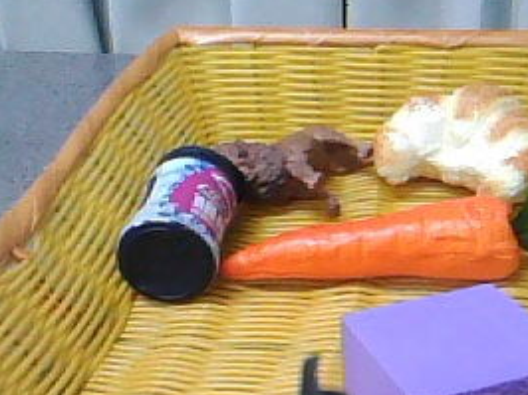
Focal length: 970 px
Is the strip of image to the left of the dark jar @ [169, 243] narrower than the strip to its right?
yes
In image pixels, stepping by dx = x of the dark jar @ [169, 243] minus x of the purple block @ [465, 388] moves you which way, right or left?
left
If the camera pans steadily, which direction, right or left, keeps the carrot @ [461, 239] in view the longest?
right
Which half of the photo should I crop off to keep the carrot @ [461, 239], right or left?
left
